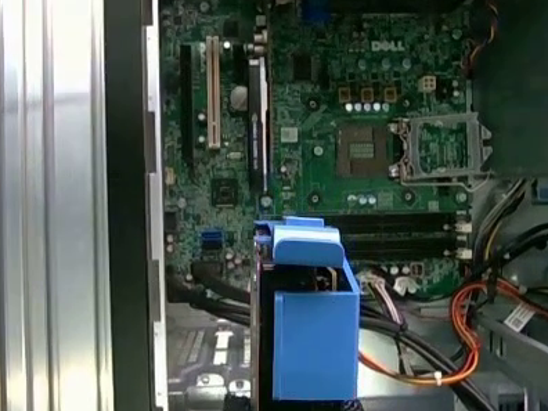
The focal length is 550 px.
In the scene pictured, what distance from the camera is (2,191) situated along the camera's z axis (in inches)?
17.28

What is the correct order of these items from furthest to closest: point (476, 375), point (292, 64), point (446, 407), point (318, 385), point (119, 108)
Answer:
point (446, 407)
point (292, 64)
point (476, 375)
point (119, 108)
point (318, 385)

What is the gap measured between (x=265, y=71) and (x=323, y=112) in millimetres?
85

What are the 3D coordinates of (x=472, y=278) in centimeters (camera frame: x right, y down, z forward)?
(15.3, 5.7, 42.5)

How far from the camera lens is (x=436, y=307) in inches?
17.38

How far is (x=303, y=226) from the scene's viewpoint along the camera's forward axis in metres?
0.143

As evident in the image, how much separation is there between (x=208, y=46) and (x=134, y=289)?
22.0 centimetres

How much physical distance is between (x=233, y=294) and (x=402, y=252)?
148mm

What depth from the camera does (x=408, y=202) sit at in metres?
0.439

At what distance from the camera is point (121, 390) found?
275 millimetres

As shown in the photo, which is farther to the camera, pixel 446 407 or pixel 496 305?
pixel 446 407

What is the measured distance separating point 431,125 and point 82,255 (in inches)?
11.81

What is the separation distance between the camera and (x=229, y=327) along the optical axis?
1.416ft

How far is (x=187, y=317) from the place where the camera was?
43.9 centimetres

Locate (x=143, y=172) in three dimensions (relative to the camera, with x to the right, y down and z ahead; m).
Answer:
(-0.066, -0.017, 0.275)

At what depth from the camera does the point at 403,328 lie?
374 millimetres

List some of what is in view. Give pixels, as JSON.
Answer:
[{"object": "orange wires", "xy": [431, 377]}]

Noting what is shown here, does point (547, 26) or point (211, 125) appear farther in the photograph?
point (211, 125)
